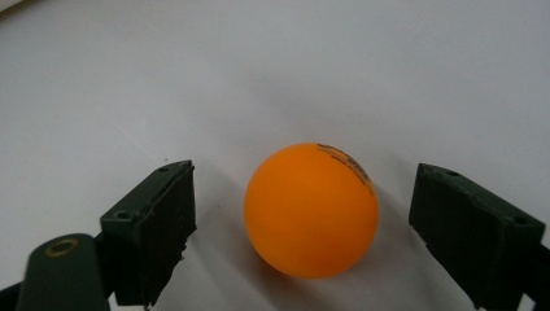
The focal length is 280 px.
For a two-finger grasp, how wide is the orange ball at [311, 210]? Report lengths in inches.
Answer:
1.5 inches
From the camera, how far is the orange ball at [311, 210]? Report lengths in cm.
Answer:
7.2 centimeters
